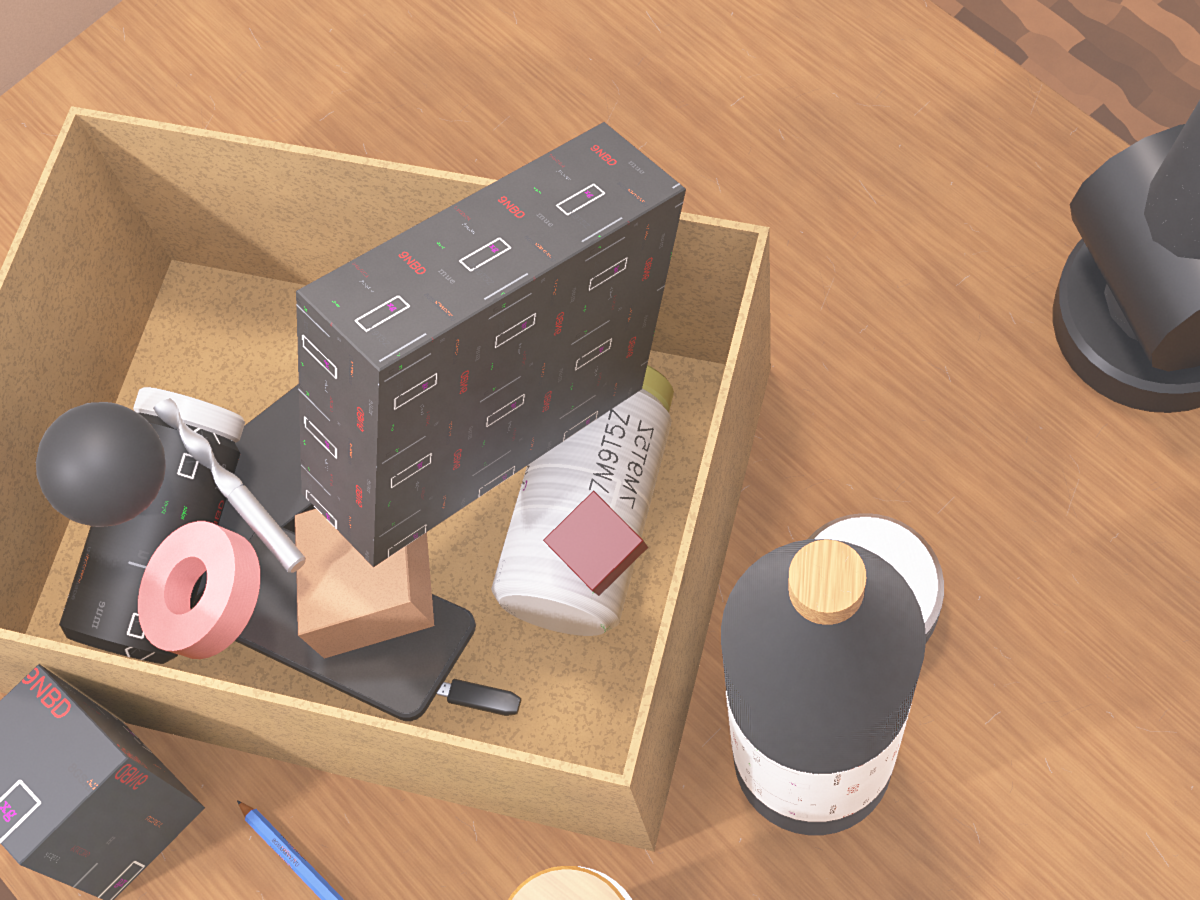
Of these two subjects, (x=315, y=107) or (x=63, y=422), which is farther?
(x=315, y=107)

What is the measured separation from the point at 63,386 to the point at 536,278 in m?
0.36

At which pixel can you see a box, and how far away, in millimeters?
(357, 591), 927 millimeters

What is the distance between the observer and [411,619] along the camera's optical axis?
0.93 meters

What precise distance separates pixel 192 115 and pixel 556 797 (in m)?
0.56

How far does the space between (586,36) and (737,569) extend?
392mm

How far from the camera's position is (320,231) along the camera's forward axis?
1.02m

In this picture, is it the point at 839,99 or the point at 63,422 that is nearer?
the point at 63,422

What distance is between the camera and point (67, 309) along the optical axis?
100.0cm

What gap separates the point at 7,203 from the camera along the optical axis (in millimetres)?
1152

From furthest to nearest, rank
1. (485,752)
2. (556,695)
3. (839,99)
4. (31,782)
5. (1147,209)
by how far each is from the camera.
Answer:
(839,99), (556,695), (1147,209), (31,782), (485,752)

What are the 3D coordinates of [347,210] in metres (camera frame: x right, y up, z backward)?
(-0.145, 0.138, -0.991)

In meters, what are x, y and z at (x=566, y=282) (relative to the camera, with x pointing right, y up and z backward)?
(-0.016, 0.080, -0.824)

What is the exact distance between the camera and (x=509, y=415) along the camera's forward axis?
0.87 metres

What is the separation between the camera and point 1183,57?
1.90 m

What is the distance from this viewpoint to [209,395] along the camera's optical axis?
3.536 feet

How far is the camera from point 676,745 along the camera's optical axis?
3.113ft

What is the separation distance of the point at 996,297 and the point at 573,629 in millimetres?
333

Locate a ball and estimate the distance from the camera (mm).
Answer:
(100, 464), 889 mm
